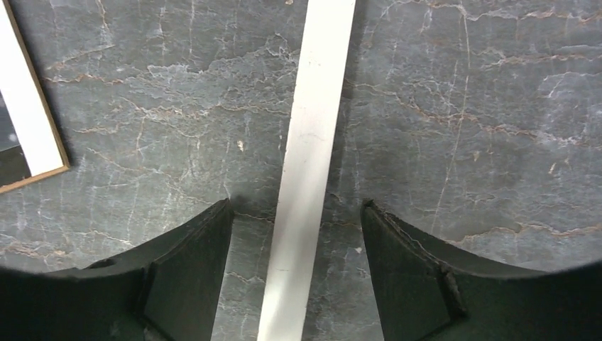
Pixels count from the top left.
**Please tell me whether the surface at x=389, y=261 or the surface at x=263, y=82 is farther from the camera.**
surface at x=263, y=82

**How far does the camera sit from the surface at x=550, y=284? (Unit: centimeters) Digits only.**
4.1

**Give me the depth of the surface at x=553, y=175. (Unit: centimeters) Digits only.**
15.5

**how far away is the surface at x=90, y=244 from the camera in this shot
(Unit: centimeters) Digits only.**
15.6

